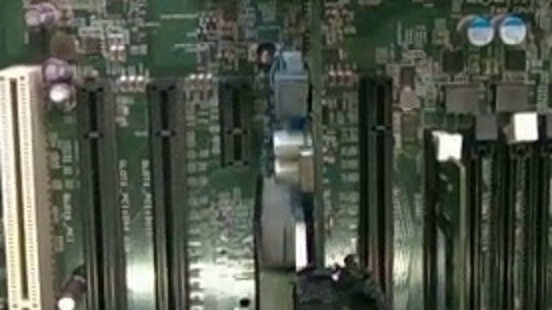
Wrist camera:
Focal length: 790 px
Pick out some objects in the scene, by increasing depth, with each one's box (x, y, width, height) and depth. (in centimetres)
1. blue capacitor: [498, 14, 30, 34], 22.8 cm
2. black PCIe slot: [218, 78, 36, 90], 23.0 cm
3. black PCIe slot: [358, 76, 36, 232], 23.2 cm

